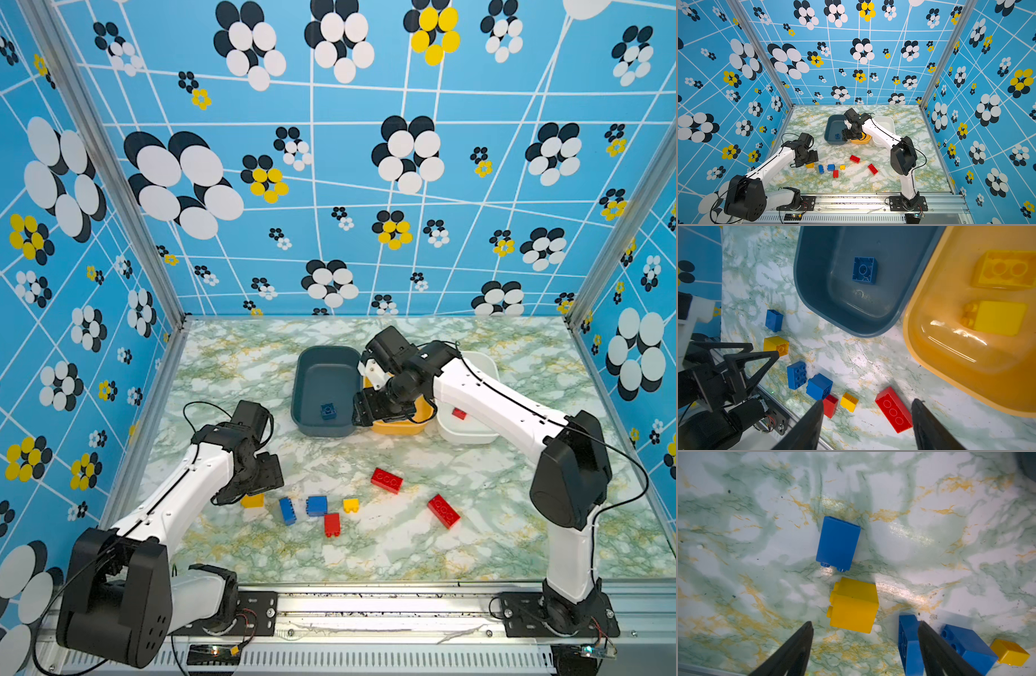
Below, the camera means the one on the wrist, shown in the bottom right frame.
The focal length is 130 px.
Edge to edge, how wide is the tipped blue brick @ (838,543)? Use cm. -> 3.2 cm.
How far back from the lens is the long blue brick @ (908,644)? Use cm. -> 12.4 cm.
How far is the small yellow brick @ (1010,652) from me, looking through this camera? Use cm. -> 15.2 cm.
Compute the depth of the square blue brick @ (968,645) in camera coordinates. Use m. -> 0.133 m.
